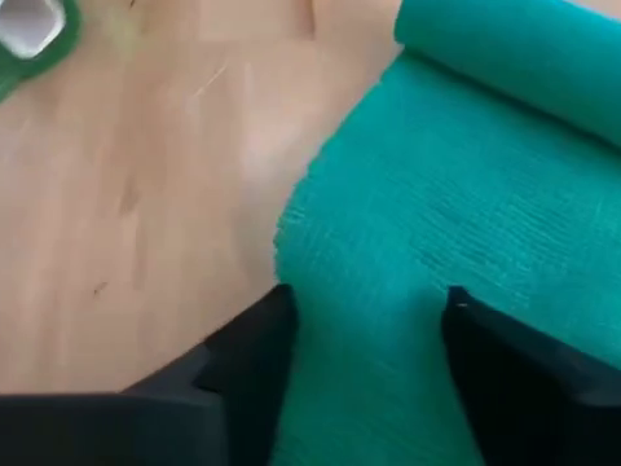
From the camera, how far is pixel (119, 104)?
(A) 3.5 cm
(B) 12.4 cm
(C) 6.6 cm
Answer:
B
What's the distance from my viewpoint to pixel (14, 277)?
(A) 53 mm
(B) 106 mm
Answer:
B
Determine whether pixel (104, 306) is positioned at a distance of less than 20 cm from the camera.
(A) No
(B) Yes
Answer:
B
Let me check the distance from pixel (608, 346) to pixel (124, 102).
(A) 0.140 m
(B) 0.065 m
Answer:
A
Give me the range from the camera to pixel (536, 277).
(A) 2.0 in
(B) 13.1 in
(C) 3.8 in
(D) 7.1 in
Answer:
C
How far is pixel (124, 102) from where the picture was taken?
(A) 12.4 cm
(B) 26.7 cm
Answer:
A
